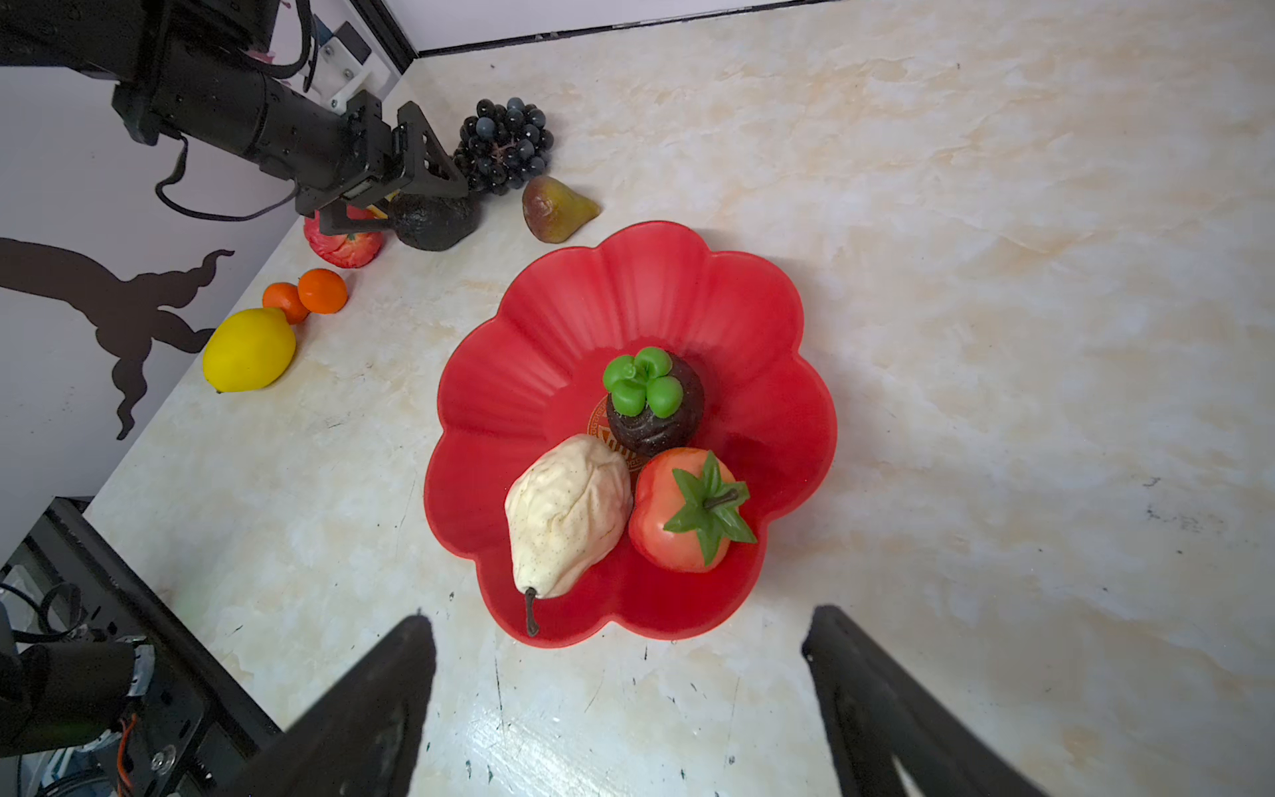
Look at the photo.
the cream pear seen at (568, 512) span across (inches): 3.2
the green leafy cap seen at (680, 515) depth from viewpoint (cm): 20.9
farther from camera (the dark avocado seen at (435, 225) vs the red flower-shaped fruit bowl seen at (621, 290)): dark avocado
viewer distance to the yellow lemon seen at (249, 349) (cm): 43.5
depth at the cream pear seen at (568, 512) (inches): 9.2
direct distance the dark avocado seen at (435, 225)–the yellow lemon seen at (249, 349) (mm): 212
